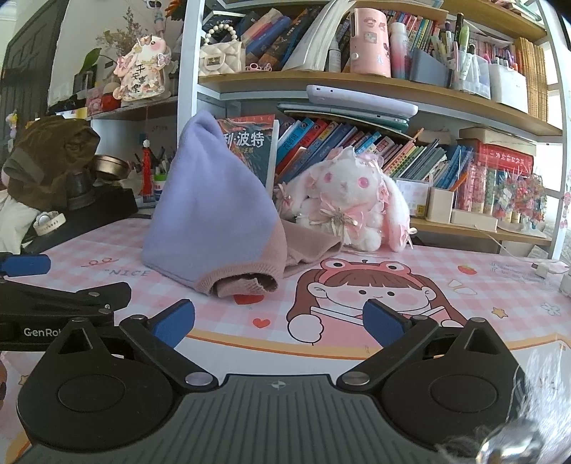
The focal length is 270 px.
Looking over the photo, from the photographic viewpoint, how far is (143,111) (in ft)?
2.192

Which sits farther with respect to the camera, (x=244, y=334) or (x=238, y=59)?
(x=238, y=59)

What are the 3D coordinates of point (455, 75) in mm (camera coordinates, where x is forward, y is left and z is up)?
(368, -357, 324)

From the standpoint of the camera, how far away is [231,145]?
0.505m

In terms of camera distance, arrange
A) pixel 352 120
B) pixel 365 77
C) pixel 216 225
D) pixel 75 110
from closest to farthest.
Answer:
pixel 216 225, pixel 365 77, pixel 352 120, pixel 75 110

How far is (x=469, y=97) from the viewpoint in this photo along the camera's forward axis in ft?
1.255

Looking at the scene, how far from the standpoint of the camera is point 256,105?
0.721m

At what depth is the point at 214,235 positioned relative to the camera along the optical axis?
0.345 m

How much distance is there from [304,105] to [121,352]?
1.830 ft

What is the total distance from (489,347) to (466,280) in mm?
352

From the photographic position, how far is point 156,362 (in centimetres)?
6.1

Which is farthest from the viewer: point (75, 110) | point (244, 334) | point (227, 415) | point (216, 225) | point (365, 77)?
point (75, 110)

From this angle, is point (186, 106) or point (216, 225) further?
point (186, 106)

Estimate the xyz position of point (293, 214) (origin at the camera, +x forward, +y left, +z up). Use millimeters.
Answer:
(494, -31, 44)

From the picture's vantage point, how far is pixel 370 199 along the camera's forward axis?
0.418 meters

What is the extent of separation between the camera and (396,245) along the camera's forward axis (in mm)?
426

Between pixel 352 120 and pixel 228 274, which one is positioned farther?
pixel 352 120

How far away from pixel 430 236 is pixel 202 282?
480 millimetres

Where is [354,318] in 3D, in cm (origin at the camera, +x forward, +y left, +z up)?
(25.7, -8.0, -8.3)

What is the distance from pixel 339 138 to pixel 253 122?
0.192 meters

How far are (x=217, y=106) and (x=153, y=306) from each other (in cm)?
56.9

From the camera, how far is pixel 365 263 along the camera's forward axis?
0.393 metres

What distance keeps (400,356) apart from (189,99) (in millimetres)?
595
